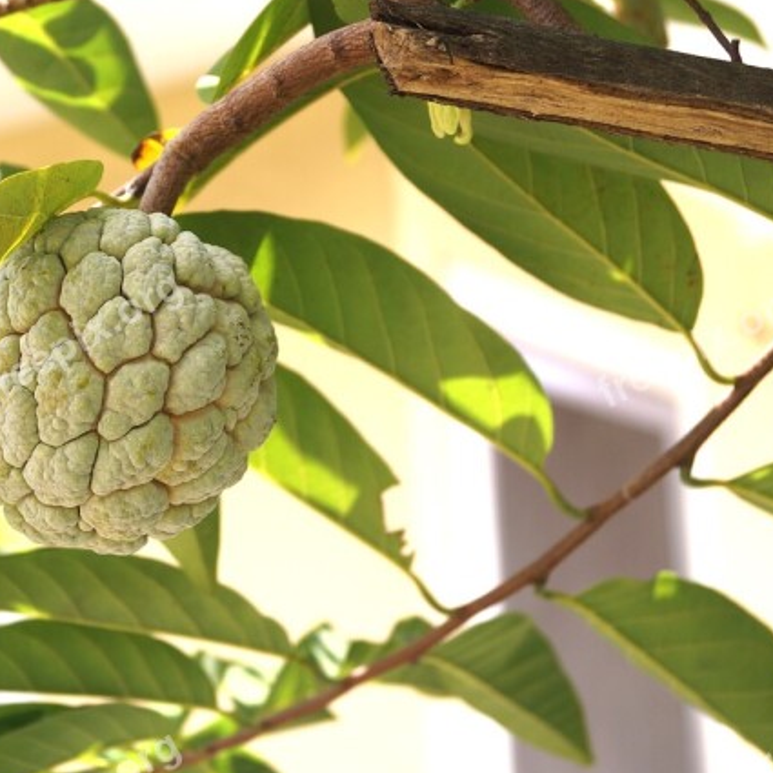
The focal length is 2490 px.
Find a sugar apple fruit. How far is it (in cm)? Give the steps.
Pixel: (110, 381)
Edges: (19, 530), (197, 239)
Span in the image = sqrt((197 - 19)^2 + (530 - 239)^2) = 341 px
True span: about 7.0 cm
Depth = focal length * true span / span in the image = 2490 * 7.0 / 341 = 51.1 cm
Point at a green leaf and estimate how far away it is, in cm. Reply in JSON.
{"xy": [106, 597], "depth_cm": 69.5}
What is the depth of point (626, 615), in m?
0.686
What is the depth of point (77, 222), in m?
0.517
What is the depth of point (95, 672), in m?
0.711
